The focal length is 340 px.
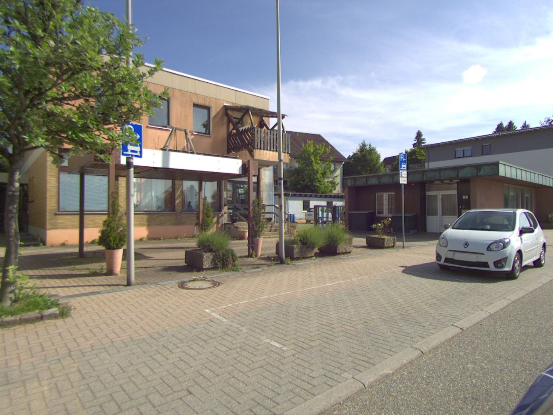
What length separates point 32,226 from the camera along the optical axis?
16.7m

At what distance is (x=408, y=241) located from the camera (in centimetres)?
1471

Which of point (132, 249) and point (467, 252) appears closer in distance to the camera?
point (467, 252)

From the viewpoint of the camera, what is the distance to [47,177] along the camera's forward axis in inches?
504

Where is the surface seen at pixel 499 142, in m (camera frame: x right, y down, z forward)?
(23.92, -6.68, 36.68)

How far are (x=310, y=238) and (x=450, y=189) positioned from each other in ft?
42.9

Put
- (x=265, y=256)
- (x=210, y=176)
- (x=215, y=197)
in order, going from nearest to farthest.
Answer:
(x=265, y=256), (x=210, y=176), (x=215, y=197)

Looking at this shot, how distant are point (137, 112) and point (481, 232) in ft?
24.1

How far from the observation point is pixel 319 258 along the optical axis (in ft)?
31.6

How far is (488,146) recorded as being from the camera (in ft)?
123

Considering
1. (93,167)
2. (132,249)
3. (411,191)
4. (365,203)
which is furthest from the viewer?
(365,203)

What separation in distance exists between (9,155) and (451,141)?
4305 centimetres

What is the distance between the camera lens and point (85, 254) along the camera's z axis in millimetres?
10560

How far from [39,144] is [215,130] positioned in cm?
1361

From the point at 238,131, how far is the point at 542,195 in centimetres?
2293

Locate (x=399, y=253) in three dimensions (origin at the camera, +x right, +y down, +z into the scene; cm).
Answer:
(388, 141, 1088)

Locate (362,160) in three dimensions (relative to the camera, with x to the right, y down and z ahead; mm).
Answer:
(19799, -10268, 78580)

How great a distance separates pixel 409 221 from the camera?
19.5 meters

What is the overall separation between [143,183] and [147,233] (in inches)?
86.9

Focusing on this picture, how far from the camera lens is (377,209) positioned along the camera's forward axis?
21951mm

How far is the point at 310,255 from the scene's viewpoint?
970 cm

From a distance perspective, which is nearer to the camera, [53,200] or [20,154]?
[20,154]

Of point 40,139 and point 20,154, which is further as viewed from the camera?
point 40,139
